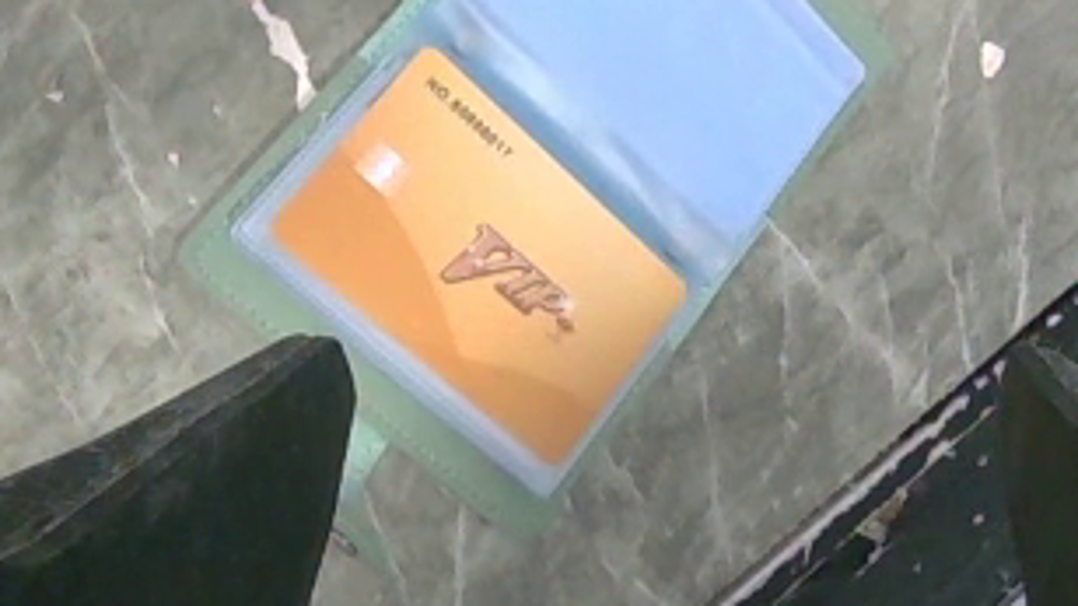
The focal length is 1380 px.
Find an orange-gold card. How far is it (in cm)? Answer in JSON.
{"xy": [435, 215], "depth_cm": 30.0}
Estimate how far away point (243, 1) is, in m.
0.288
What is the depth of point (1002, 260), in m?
0.395
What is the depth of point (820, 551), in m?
0.363
